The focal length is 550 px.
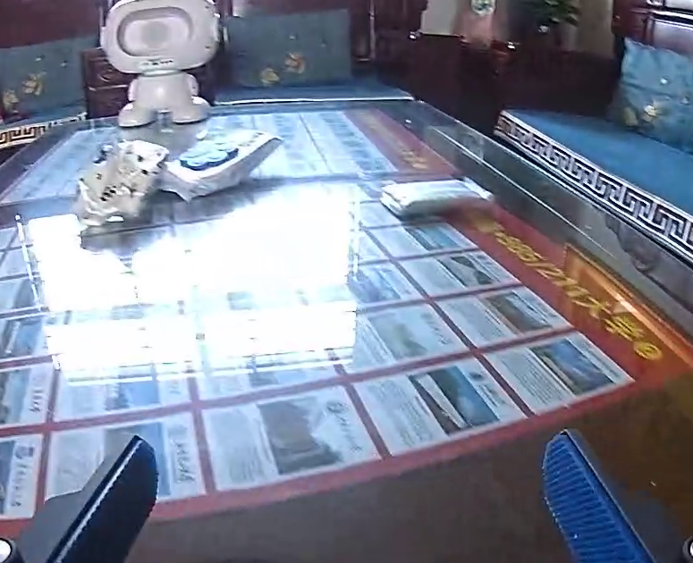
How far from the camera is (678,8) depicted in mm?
1495

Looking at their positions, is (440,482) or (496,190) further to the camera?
(496,190)

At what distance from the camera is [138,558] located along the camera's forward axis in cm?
24.2

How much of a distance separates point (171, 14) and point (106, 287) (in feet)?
2.671

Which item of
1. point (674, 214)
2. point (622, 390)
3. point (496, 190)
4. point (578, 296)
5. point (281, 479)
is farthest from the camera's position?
point (674, 214)

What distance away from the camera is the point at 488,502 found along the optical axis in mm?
283

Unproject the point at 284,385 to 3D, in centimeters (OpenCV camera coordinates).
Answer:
(-4.3, 7.2, 37.5)

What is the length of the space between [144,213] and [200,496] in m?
0.466

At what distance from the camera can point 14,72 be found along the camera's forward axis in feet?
6.123

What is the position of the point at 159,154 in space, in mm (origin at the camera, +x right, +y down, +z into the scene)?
(-249, -170, 690)

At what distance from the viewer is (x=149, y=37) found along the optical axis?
1054 mm

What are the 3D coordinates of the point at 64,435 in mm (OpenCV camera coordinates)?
(-184, 100, 315)

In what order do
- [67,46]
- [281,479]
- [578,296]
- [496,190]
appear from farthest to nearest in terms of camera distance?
[67,46] > [496,190] > [578,296] > [281,479]

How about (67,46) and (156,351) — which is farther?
(67,46)

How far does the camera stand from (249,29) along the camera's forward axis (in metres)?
2.062

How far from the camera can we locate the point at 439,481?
29.8cm

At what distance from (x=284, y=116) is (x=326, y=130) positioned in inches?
6.93

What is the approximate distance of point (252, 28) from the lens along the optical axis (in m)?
2.062

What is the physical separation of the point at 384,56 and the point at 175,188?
1841mm

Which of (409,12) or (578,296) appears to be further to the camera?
(409,12)

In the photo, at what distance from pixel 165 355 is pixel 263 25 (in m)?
2.005

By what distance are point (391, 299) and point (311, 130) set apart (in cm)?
66.6

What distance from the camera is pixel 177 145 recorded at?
98.3 centimetres
